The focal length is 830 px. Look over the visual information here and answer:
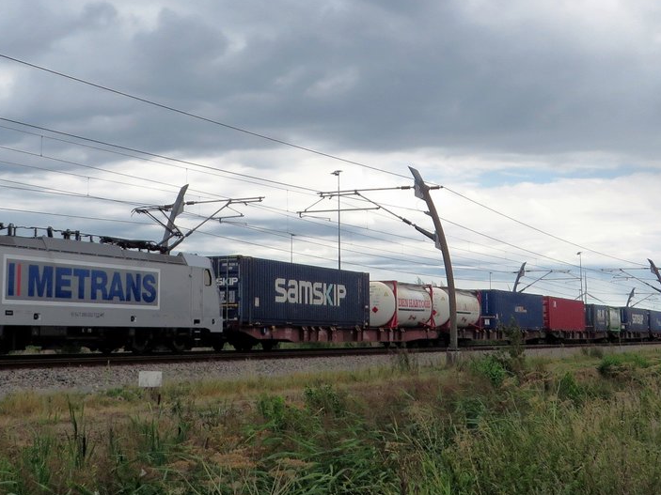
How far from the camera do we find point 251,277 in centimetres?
3177

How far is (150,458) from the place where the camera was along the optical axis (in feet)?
24.3

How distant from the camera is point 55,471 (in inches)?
283

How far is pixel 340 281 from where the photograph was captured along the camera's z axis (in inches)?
1459

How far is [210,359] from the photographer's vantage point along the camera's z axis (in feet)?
79.1

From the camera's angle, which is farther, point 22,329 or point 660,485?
point 22,329

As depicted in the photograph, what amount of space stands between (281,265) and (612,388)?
1781cm

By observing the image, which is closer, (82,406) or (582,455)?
(582,455)

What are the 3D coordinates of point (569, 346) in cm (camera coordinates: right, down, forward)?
(1413, 584, 5075)

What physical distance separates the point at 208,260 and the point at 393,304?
13125mm

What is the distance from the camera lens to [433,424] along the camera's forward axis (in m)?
10.2

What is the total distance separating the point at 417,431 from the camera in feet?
33.2

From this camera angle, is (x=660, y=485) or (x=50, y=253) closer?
(x=660, y=485)

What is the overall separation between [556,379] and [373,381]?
418 cm

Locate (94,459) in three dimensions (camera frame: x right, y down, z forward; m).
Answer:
(-2.20, 1.98, 7.69)

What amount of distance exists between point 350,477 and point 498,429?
2.59 metres

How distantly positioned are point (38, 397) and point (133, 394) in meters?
1.64

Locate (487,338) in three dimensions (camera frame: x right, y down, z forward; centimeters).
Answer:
(929, 541, 5044)

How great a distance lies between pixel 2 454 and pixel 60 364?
1199 cm

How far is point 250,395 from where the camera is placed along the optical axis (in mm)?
15765

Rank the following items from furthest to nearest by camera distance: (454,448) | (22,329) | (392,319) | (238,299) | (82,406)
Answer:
1. (392,319)
2. (238,299)
3. (22,329)
4. (82,406)
5. (454,448)

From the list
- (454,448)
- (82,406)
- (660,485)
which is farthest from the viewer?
(82,406)

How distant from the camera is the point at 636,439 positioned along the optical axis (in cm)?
1026
